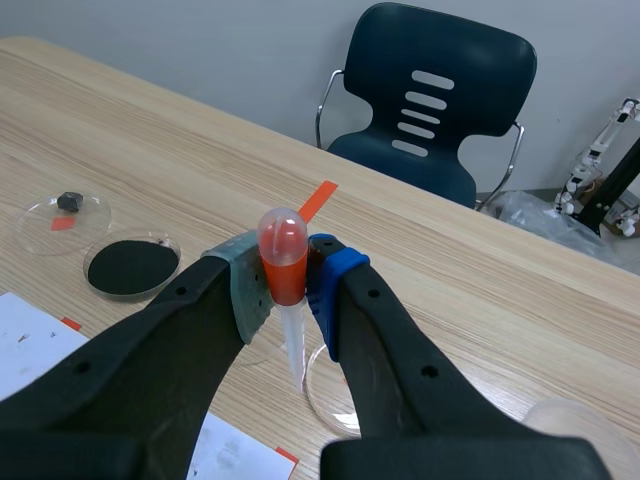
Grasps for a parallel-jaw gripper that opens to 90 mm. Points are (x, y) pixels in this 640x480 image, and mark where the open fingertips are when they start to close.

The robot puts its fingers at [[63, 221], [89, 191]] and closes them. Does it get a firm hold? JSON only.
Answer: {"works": true}

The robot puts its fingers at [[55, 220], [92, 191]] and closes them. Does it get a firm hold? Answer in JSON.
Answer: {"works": true}

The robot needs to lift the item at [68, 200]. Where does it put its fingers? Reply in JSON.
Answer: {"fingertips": [[44, 205], [99, 206]]}

